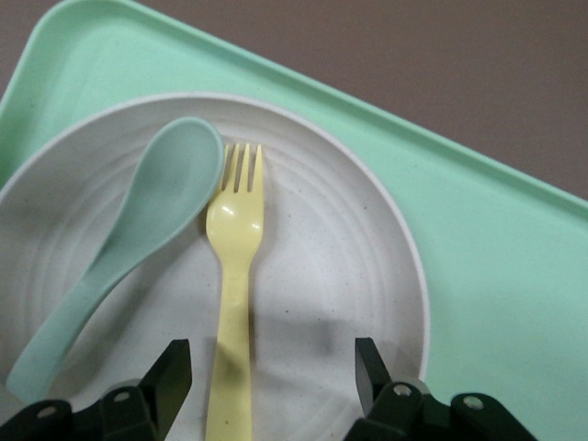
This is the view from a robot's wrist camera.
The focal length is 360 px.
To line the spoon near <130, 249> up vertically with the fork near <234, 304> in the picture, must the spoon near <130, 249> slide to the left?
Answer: no
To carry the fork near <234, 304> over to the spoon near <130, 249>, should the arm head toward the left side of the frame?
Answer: yes
